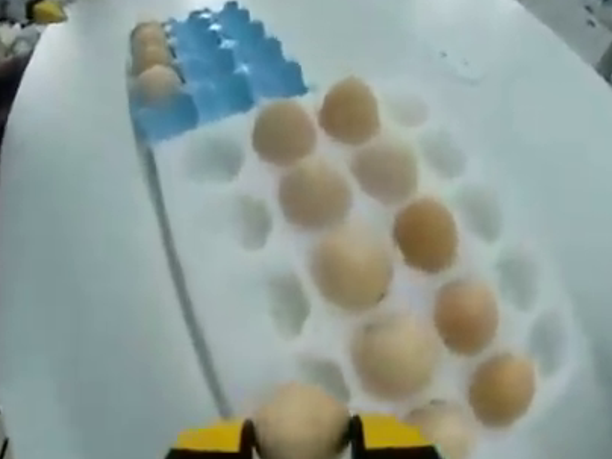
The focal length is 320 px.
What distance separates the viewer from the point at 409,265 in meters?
0.175

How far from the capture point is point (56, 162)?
252 millimetres

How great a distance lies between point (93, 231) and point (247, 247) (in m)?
0.144

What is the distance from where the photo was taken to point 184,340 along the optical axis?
18.6 cm

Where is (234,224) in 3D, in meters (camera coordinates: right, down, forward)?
(-0.043, -0.003, 0.188)

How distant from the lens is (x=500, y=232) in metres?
0.195

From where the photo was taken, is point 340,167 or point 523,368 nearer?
point 523,368

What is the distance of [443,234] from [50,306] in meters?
0.288

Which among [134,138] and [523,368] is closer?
[523,368]

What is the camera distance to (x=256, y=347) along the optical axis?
15.8 cm

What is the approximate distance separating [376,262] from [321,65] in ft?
0.791

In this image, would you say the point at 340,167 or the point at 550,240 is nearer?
the point at 340,167

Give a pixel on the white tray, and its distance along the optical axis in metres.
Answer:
(243, 221), 0.188 metres

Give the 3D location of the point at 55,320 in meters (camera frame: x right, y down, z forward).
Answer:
(-0.196, 0.064, 0.185)

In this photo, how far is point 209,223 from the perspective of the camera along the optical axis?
7.46 inches

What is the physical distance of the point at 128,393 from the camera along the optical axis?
167mm

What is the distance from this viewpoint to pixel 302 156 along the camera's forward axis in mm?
207

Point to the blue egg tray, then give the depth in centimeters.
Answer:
(220, 74), 26.3 centimeters
